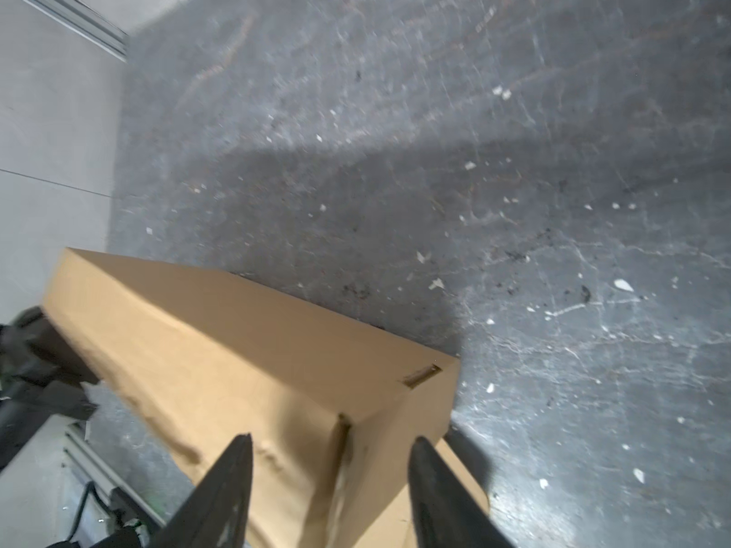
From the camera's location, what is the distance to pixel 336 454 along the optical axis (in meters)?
0.094

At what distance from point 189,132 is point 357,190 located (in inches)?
11.71

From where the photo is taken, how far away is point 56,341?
219 mm

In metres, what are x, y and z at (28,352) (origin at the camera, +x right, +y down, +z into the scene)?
(-0.251, 0.055, 0.200)

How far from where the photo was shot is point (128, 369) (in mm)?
154

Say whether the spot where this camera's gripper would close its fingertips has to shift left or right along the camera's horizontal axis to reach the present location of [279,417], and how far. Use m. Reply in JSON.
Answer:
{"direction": "left", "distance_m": 0.018}

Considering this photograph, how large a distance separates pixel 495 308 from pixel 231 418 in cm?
19.4

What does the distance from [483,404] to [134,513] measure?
0.514 m

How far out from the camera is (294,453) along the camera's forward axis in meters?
0.098

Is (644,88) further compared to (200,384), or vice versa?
(644,88)

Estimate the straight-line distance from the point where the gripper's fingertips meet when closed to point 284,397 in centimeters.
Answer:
2.2

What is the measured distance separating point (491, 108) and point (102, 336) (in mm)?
307

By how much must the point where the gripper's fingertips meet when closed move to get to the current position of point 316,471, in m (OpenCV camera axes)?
(-0.003, 0.007, 0.001)

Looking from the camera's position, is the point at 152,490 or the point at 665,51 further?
the point at 152,490

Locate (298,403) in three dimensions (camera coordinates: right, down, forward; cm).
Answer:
(-2.3, 4.1, 10.1)

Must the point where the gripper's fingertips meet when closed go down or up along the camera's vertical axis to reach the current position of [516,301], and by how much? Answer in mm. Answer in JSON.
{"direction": "up", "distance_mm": 32}

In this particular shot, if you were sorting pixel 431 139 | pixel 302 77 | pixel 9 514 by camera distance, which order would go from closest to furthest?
pixel 431 139
pixel 302 77
pixel 9 514

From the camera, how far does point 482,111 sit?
0.251 m

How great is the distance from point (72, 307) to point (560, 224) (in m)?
0.342

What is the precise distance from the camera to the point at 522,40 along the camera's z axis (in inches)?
9.51

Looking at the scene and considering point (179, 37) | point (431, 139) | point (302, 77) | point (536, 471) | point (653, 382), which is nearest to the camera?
point (653, 382)

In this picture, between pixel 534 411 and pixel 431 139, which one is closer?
pixel 534 411

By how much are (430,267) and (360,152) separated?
0.123 m

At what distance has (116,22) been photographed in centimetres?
52.7

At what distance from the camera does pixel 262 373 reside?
111 mm

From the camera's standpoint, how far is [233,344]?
128mm

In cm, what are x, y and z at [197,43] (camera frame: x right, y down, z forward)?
(-24.3, -31.2, 41.9)
